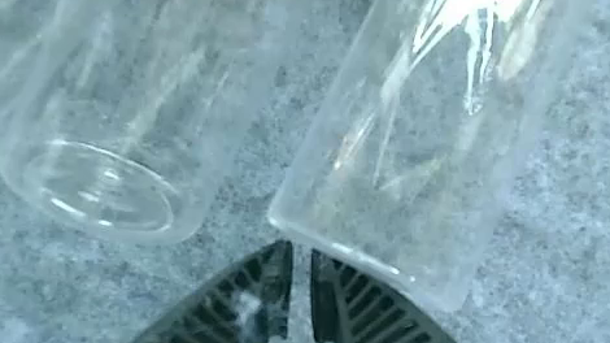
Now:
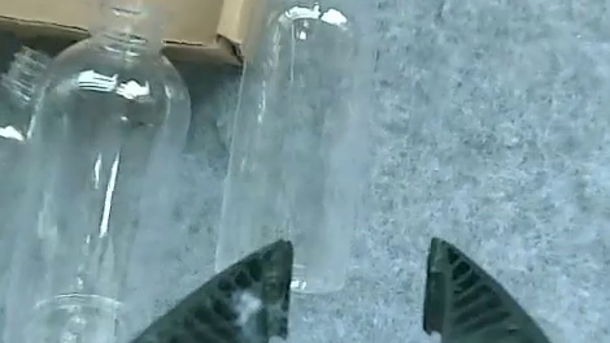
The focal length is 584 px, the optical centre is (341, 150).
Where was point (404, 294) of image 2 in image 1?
[581, 267]
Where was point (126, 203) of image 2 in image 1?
[212, 45]
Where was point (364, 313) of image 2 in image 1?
[516, 281]
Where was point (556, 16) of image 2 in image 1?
out of view
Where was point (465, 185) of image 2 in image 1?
out of view
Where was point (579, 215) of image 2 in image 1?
out of view
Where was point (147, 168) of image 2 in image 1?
[253, 4]
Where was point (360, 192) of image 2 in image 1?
[544, 107]
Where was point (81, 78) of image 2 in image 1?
out of view
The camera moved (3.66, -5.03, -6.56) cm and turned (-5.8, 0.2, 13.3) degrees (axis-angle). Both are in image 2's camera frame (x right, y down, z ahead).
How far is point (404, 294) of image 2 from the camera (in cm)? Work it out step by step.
Match in image 1: (581, 267)
Lens distortion: small
Corrected for the turn = (581, 267) rotated by (5.8, -0.2, -13.3) degrees = (590, 150)
Parallax in x = 590 - 404 = 186 px
Pixels from centre = 590 - 341 = 249 px
Depth = (focal length * move right - pixels from centre * move ahead) / parallax = (584 * 3.66 - 249 * (-6.56)) / 186 = (2137.44 - (-1633.44)) / 186 = 3770.88 / 186 = 20.3 cm
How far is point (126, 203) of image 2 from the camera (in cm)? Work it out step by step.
Match in image 1: (212, 45)
Lens distortion: small
Corrected for the turn = (212, 45) rotated by (5.8, -0.2, -13.3) degrees = (179, 17)
Parallax in y = 17 - 203 = -186 px
Pixels from centre = 17 - 150 = -133 px
Depth = (focal length * move down - pixels from centre * move ahead) / parallax = (584 * (-5.03) - (-133) * (-6.56)) / (-186) = (-2937.52 - 872.48) / (-186) = -3810 / (-186) = 20.5 cm
